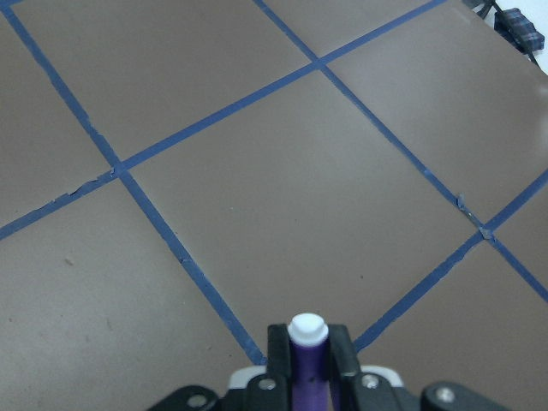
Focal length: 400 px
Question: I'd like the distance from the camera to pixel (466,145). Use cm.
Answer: 42.2 cm

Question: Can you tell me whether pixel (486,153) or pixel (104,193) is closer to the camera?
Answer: pixel (104,193)

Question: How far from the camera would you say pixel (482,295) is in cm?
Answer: 35.3 cm

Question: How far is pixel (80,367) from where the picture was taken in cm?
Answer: 28.6 cm

